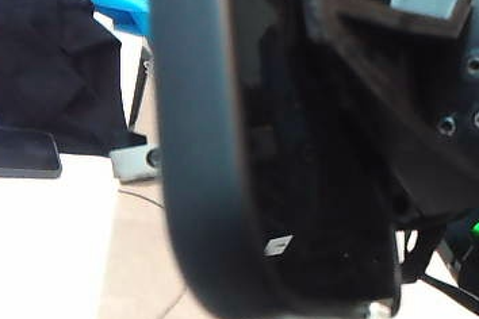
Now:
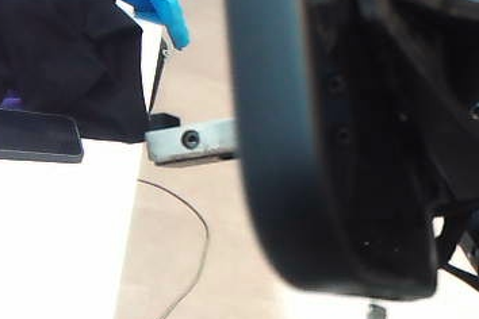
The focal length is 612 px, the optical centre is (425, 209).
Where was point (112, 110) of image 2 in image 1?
[91, 124]
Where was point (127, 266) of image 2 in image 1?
[114, 279]
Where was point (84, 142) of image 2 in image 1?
[62, 157]
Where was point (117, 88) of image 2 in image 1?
[95, 102]
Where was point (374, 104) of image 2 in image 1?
[324, 131]
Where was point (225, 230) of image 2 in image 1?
hidden
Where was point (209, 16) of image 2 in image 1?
hidden
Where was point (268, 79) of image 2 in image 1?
[188, 124]
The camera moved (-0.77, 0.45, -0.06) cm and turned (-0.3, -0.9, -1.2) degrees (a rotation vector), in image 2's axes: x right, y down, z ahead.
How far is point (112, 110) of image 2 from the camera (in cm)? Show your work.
Same point in image 1: (91, 124)
Lens distortion: small
With the camera's turn undone = (91, 124) rotated by (0.3, 0.9, 1.2) degrees = (105, 115)
Shift in x = 105 - 112 = -7 px, too small to triangulate
Depth by eye: about 65.0 cm
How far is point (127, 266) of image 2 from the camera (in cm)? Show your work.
Same point in image 1: (114, 279)
Lens distortion: small
With the camera's turn undone = (114, 279) rotated by (0.3, 0.9, 1.2) degrees = (125, 269)
Shift in y = 269 - 266 = 3 px, too small to triangulate
Depth by eye: about 149.8 cm
